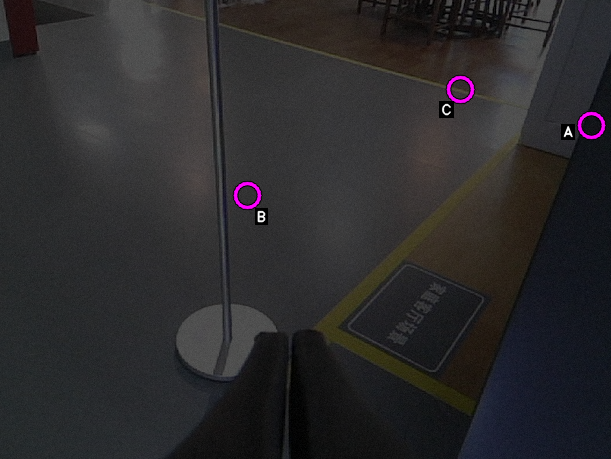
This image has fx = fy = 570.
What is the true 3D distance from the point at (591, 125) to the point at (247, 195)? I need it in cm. About 185 centimetres.
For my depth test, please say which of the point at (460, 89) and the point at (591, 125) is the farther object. The point at (460, 89).
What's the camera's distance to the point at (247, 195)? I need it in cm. About 226 centimetres.
